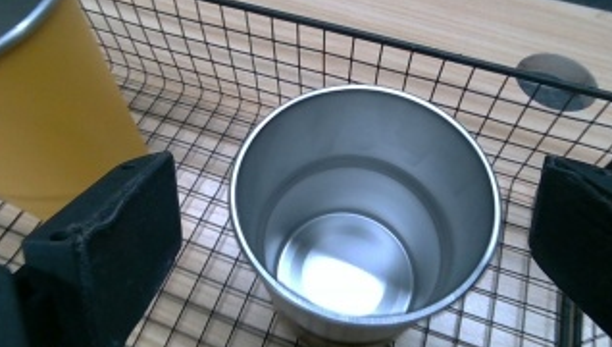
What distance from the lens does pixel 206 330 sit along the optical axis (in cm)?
18.4

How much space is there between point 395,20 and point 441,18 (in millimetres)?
33

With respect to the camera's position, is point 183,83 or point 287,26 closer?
point 183,83

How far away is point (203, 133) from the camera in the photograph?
0.798ft

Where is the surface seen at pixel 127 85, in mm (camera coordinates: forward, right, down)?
(264, -112, -55)

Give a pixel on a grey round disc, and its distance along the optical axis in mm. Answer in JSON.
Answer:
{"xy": [559, 66], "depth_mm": 262}

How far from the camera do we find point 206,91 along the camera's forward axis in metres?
0.261

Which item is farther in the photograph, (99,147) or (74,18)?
(99,147)

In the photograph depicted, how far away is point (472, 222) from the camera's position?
0.439 feet

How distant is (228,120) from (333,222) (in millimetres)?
93

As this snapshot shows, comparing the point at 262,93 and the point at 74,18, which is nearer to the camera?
the point at 74,18

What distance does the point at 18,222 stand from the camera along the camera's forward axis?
0.708ft

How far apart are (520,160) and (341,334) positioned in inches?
6.32

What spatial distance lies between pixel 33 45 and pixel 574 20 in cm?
32.2

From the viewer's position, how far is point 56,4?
0.414 ft

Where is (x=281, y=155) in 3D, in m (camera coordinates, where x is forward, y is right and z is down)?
(0.155, -0.009, -0.007)

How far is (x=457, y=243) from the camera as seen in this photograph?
14.6 cm

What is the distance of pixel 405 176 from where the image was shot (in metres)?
0.168

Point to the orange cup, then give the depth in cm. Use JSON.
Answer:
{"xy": [6, 110], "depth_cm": 13.0}
